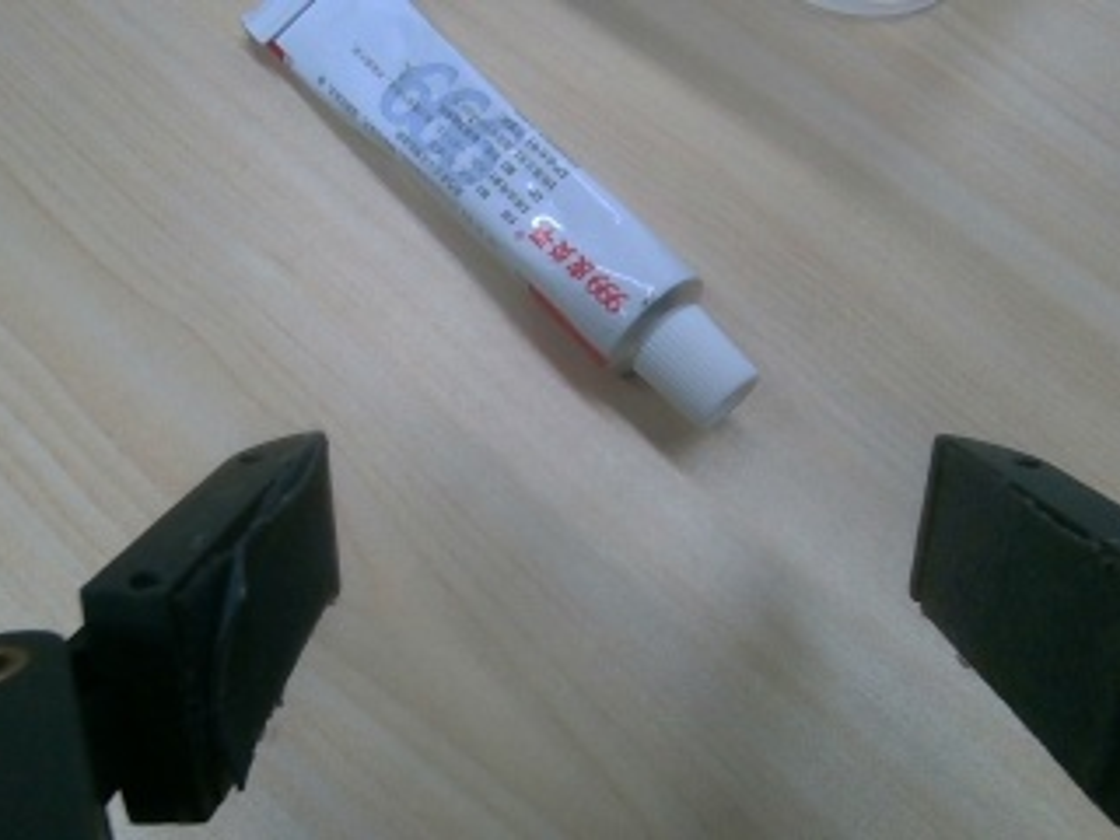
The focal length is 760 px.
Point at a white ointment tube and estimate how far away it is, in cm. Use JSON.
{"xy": [362, 47], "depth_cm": 14.9}
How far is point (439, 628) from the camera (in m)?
0.124
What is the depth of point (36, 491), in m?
0.129
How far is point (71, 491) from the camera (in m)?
0.130
